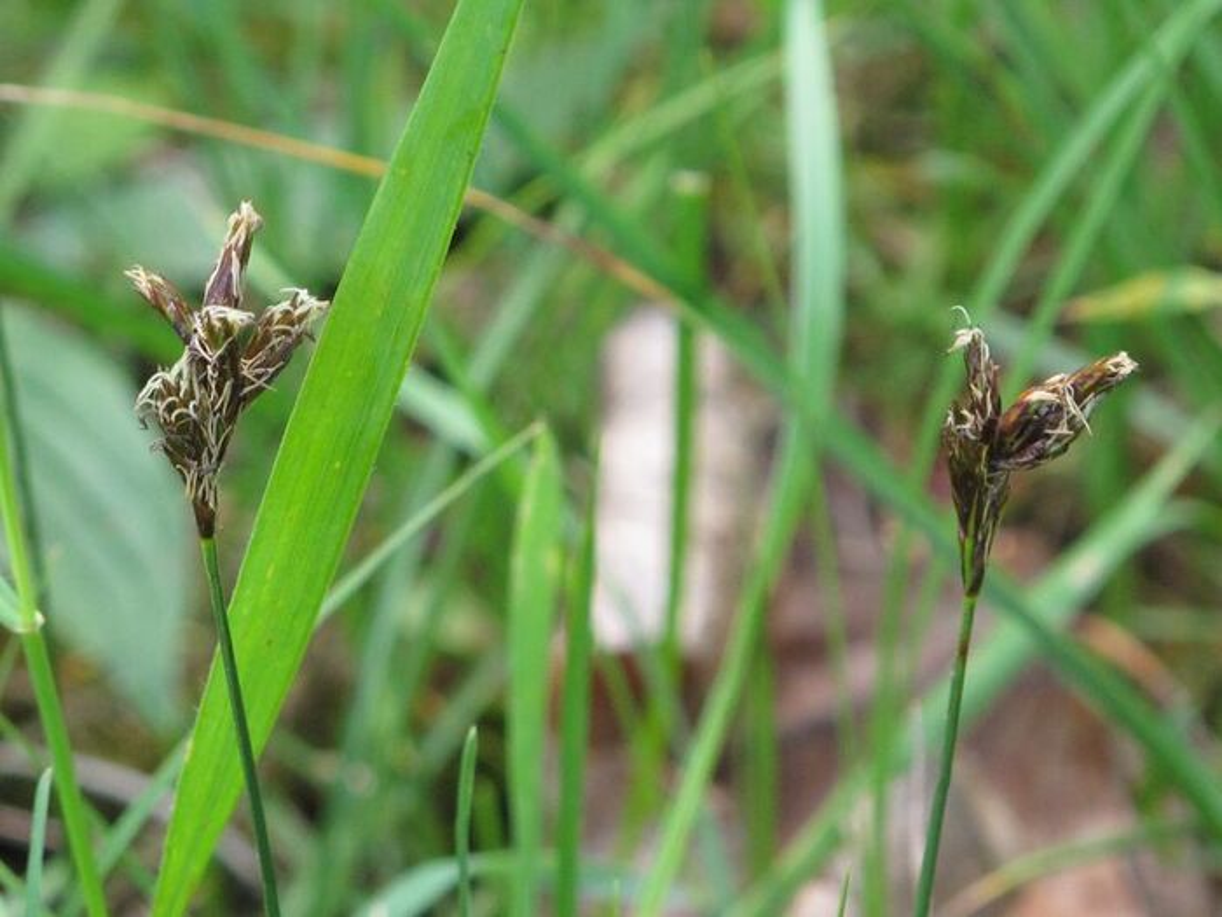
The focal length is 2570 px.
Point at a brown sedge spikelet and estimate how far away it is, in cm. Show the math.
Location: (215, 362)
Opposite edges: (201, 533), (254, 208)
Apparent size = sqrt((254 - 201)**2 + (533 - 208)**2) = 329 px
Actual size ~ 1.8 cm
Depth = focal length * actual size / apparent size = 2570 * 1.8 / 329 = 14.1 cm
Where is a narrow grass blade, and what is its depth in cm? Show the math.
Location: (421, 521)
Opposite edges: (318, 617), (538, 425)
Apparent size = sqrt((538 - 318)**2 + (617 - 425)**2) = 292 px
Actual size ~ 2.1 cm
Depth = focal length * actual size / apparent size = 2570 * 2.1 / 292 = 18.5 cm
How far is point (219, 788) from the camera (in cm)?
16.3
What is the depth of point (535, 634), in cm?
18.9
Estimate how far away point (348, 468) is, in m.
0.15
